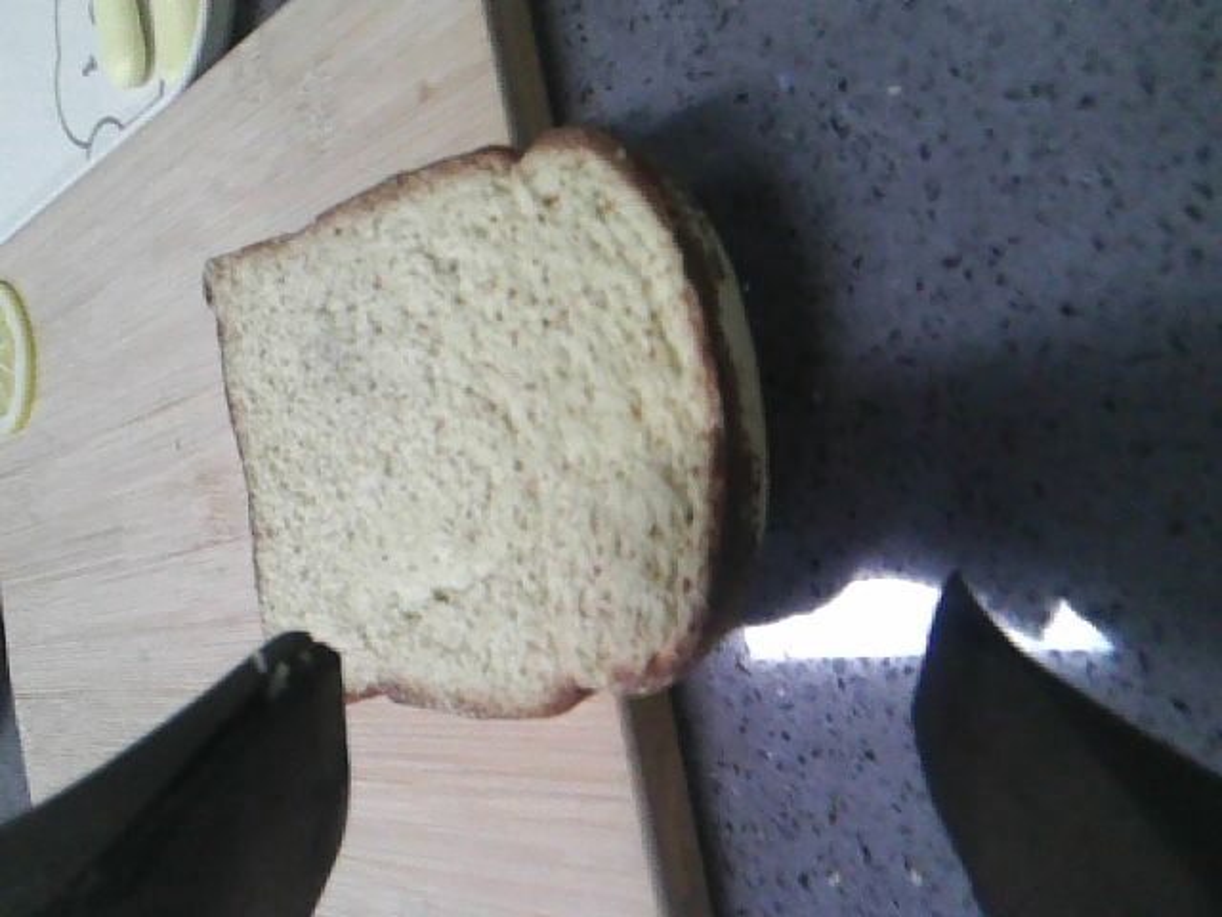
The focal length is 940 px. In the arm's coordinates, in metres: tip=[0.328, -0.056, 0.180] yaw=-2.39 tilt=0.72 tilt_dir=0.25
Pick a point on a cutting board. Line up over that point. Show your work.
Cutting board: pixel (554, 816)
Where the gripper would land: (869, 591)
Gap right in the picture ≈ -0.065 m
Gap up in the picture ≈ -0.054 m
Picture right, in the arm's axes = (cos(yaw), sin(yaw)) = (cos(-2.39), sin(-2.39)) = (-0.731, -0.683)
Picture up, in the arm's axes = (-sin(yaw), cos(yaw)) = (0.683, -0.731)
Move = gap right × picture right + gap up × picture up = -0.065 × (-0.731, -0.683) + (-0.054) × (0.683, -0.731) = (0.011, 0.084) m
Goal = tip + move = (0.328, -0.056) + (0.011, 0.084) = (0.339, 0.028) m
Length of the move = √(0.011² + 0.084²) = 0.085 m
Lined up to begin with (within 0.02 m)? 0.085 ≥ 0.02, so no
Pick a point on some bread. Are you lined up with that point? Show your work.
Bread: pixel (493, 386)
Where the gripper would land: (869, 591)
Gap right in the picture ≈ -0.061 m
Gap up in the picture ≈ 0.040 m
Picture right, in the arm's axes = (cos(yaw), sin(yaw)) = (cos(-2.39), sin(-2.39)) = (-0.731, -0.683)
Picture up, in the arm's axes = (-sin(yaw), cos(yaw)) = (0.683, -0.731)
Move = gap right × picture right + gap up × picture up = -0.061 × (-0.731, -0.683) + 0.040 × (0.683, -0.731) = (0.072, 0.012) m
Goal = tip + move = (0.328, -0.056) + (0.072, 0.012) = (0.400, -0.044) m
Length of the move = √(0.072² + 0.012²) = 0.073 m
Lined up (within 0.02 m)? 0.073 ≥ 0.02, so no
